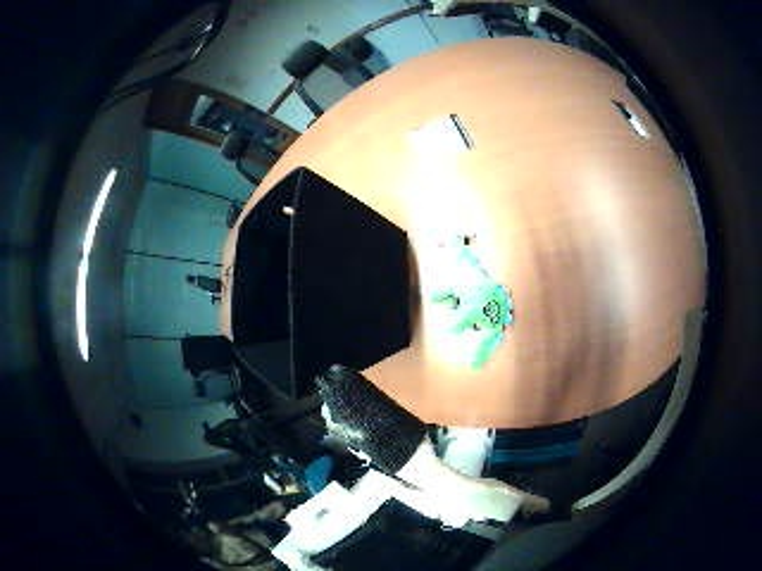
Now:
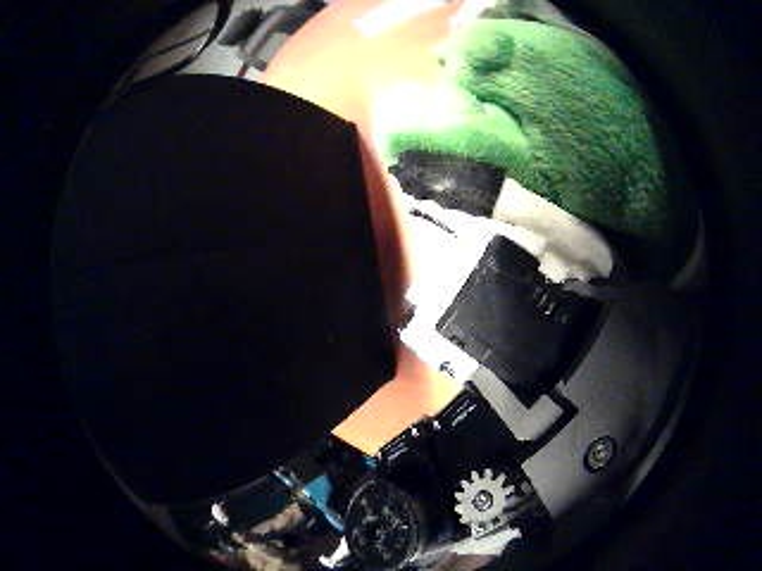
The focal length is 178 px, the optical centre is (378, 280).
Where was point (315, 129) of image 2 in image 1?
[397, 239]
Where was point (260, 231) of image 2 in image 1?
[387, 278]
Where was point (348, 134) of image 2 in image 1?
[404, 238]
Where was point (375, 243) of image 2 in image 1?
[409, 285]
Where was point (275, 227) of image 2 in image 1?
[390, 277]
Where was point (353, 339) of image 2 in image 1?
[401, 318]
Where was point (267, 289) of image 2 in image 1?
[388, 294]
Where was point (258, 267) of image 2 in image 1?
[387, 288]
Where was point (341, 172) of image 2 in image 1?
[402, 257]
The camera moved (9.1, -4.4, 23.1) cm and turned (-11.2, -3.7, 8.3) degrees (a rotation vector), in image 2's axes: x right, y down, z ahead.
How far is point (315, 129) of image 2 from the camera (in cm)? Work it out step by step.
Same point in image 1: (397, 239)
Lens distortion: too large to triangulate
Depth ≈ 10.6 cm
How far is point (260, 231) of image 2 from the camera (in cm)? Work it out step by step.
Same point in image 1: (387, 278)
Lens distortion: too large to triangulate
Depth ≈ 7.9 cm
